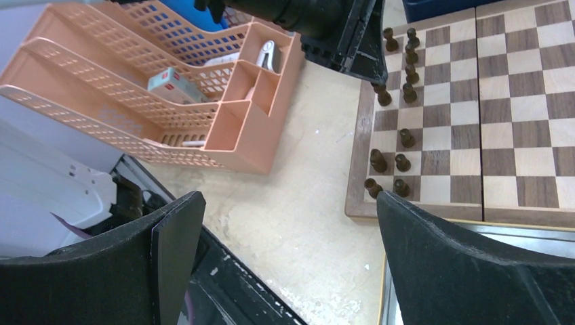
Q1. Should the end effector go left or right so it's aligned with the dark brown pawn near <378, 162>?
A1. right

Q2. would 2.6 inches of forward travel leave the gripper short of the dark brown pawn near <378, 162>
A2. Yes

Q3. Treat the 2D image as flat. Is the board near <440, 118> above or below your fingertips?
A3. Above

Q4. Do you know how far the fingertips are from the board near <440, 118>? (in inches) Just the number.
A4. 11

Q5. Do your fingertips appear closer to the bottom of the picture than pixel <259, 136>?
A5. Yes

